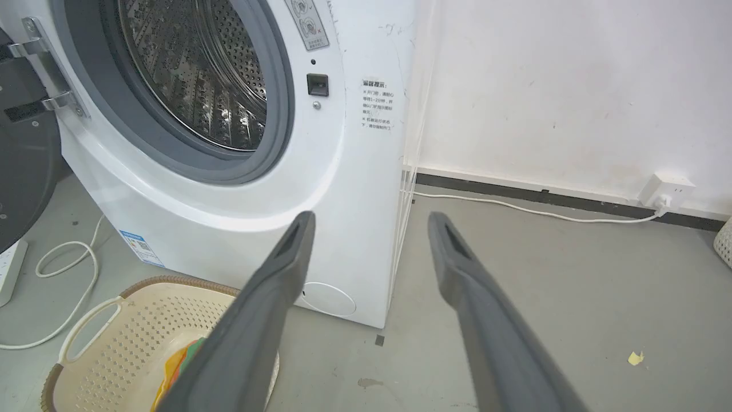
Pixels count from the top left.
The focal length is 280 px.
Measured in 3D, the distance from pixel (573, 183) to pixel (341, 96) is 80.8 cm.
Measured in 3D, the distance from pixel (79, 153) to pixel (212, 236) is 26.1 cm.
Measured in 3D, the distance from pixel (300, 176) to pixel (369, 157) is 11.8 cm.
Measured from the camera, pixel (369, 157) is 30.7 cm away.
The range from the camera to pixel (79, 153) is 45.7 cm.
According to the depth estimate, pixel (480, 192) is 89.5 cm from the camera.
